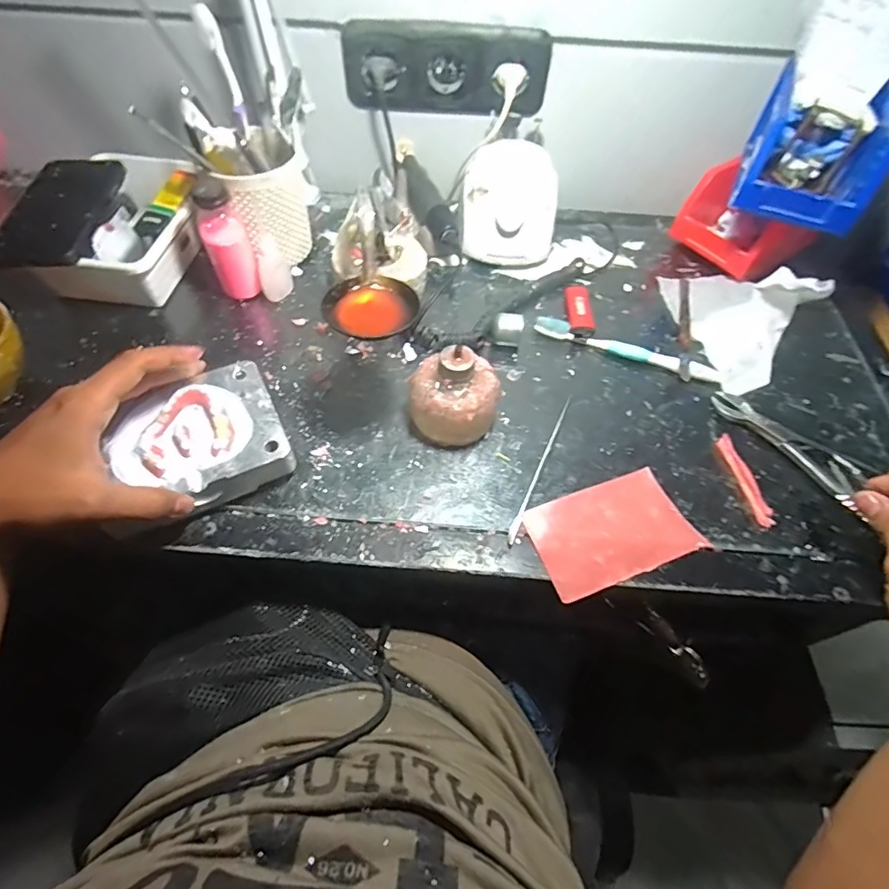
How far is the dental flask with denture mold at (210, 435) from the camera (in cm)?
39.2
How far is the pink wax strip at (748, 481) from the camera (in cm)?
42.2
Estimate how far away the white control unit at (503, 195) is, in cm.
57.4
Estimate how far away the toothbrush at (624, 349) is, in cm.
49.4
